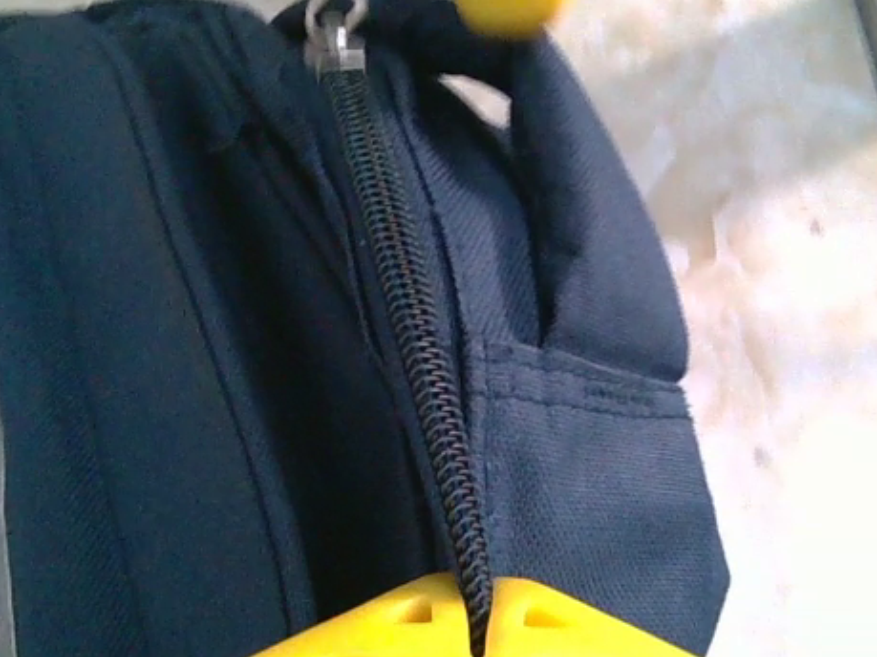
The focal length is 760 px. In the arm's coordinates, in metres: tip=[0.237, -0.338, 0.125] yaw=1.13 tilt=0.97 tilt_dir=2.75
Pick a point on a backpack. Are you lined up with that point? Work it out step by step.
Backpack: pixel (258, 339)
Going straight down, the gripper lands at: (479, 620)
Offset right in the picture ≈ -0.046 m
Offset up in the picture ≈ 0.058 m
Picture right, in the arm's axes = (cos(yaw), sin(yaw)) = (cos(1.13), sin(1.13)) = (0.427, 0.904)
Picture up, in the arm's axes = (-sin(yaw), cos(yaw)) = (-0.904, 0.427)
Move = offset right × picture right + offset up × picture up = -0.046 × (0.427, 0.904) + 0.058 × (-0.904, 0.427) = (-0.072, -0.017) m
Target = tip + move = (0.237, -0.338) + (-0.072, -0.017) = (0.165, -0.355) m
Length of the move = √((-0.072)² + (-0.017)²) = 0.074 m
Lined up (within 0.02 m)? 0.074 ≥ 0.02, so no
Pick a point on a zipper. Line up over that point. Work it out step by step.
Zipper: pixel (335, 52)
Going straight down, the gripper lands at: (479, 620)
Offset right in the picture ≈ -0.020 m
Offset up in the picture ≈ 0.078 m
Picture right, in the arm's axes = (cos(yaw), sin(yaw)) = (cos(1.13), sin(1.13)) = (0.427, 0.904)
Picture up, in the arm's axes = (-sin(yaw), cos(yaw)) = (-0.904, 0.427)
Move = offset right × picture right + offset up × picture up = -0.020 × (0.427, 0.904) + 0.078 × (-0.904, 0.427) = (-0.079, 0.015) m
Target = tip + move = (0.237, -0.338) + (-0.079, 0.015) = (0.158, -0.323) m
Length of the move = √((-0.079)² + 0.015²) = 0.080 m
Lined up before moving (within 0.02 m)? 0.080 ≥ 0.02, so no
